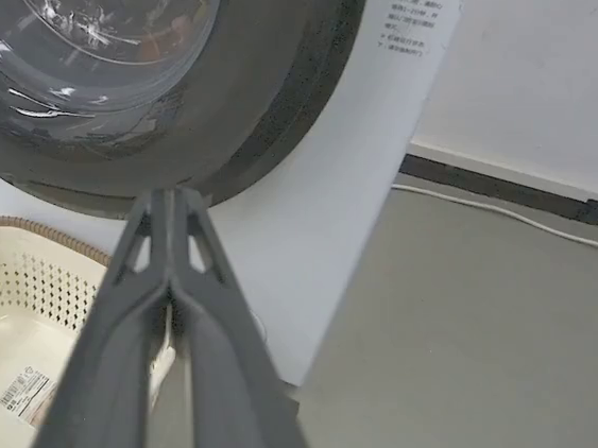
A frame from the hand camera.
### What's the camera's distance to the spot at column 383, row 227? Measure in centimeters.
About 94.3 cm.

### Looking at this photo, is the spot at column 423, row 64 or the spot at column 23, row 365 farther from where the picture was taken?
The spot at column 23, row 365 sits farther back.

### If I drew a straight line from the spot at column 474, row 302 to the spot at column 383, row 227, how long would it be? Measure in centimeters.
Best guess: 17.4 cm.

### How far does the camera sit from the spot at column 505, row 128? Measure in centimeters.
It's roughly 97.3 cm from the lens.

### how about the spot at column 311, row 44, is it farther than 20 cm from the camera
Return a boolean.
true

